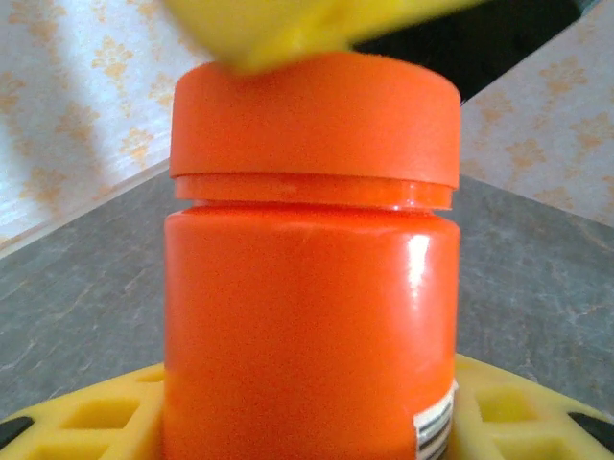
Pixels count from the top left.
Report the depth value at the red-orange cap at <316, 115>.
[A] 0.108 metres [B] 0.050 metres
B
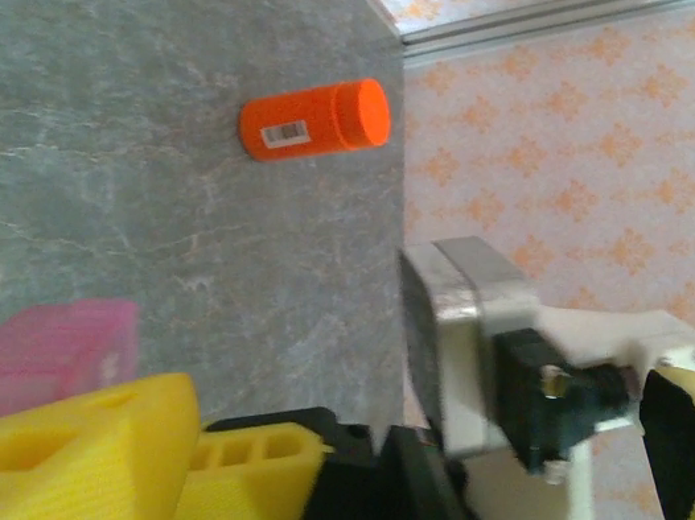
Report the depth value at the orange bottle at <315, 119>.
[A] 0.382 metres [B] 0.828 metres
A
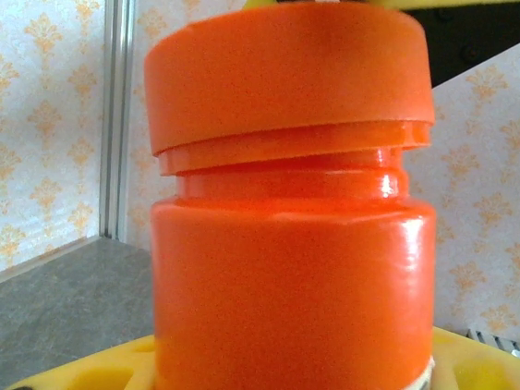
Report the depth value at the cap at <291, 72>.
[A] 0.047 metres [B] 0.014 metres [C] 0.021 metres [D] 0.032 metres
A
